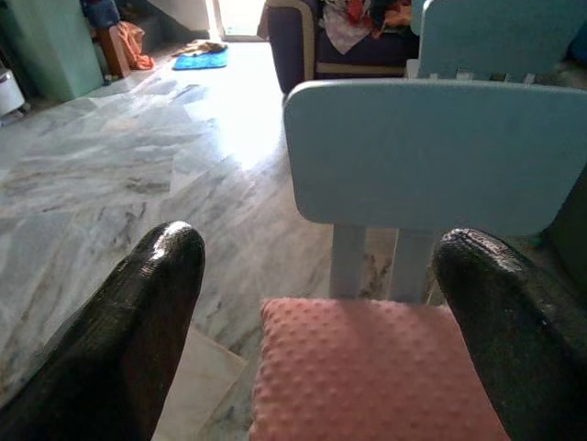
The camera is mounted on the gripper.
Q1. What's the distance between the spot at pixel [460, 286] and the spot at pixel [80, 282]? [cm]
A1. 116.4 cm

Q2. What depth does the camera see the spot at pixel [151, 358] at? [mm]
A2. 70 mm

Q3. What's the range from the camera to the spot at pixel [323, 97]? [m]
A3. 0.439 m

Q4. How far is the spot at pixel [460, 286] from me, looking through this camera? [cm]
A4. 9.0 cm

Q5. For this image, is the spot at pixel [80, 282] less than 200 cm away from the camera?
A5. yes

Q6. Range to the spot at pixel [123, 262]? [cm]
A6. 8.1 cm

